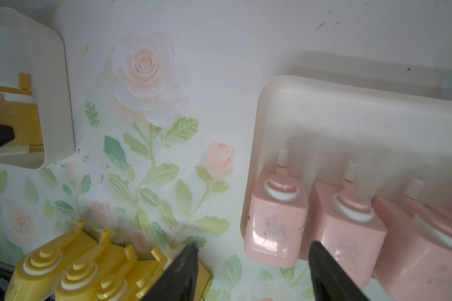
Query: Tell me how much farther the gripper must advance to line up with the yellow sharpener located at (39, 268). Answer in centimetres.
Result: 8.2 centimetres
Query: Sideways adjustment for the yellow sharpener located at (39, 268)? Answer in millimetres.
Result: Left by 283 millimetres
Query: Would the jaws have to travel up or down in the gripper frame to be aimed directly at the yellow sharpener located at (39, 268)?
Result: Down
